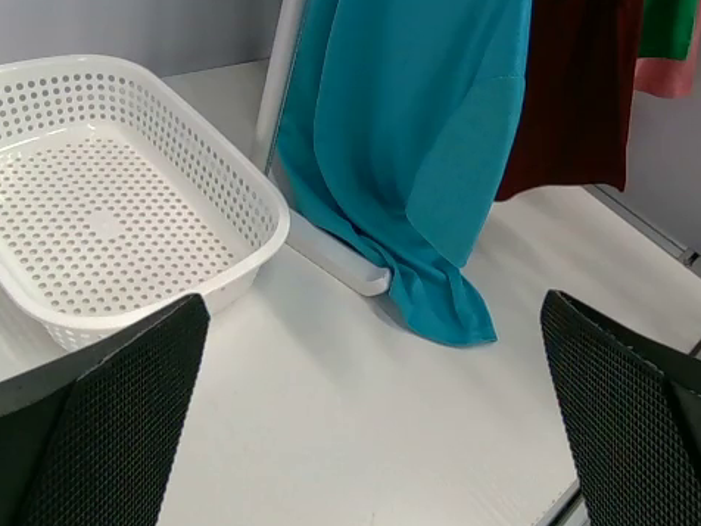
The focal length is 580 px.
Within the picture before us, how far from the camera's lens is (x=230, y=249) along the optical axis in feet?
1.98

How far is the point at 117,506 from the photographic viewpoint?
0.10m

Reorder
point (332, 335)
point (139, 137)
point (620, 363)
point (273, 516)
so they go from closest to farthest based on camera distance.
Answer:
point (620, 363) < point (273, 516) < point (332, 335) < point (139, 137)

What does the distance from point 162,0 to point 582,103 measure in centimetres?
55.1

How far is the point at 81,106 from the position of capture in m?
0.67

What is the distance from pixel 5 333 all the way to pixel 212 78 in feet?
1.56

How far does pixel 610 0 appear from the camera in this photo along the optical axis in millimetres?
428

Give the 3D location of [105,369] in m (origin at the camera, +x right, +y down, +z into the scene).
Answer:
(-0.040, 0.017, 0.098)

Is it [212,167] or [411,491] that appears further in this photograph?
[212,167]

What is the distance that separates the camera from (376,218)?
633 mm

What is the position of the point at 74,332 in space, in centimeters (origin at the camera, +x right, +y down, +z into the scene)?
(-19.9, 4.9, 42.5)

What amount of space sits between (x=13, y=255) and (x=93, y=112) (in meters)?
0.22

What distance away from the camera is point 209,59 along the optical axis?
0.85 metres

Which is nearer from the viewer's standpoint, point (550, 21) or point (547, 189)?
point (550, 21)

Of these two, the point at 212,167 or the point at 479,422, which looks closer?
the point at 479,422

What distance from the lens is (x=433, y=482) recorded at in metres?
0.49

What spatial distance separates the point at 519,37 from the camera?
0.37 metres

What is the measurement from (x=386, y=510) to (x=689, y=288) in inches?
20.64

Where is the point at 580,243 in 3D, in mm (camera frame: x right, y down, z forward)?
(305, -25, 746)

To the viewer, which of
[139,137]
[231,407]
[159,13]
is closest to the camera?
[231,407]

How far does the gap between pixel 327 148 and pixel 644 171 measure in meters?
0.54

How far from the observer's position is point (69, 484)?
8.7cm

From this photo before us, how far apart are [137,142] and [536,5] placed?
0.47 metres
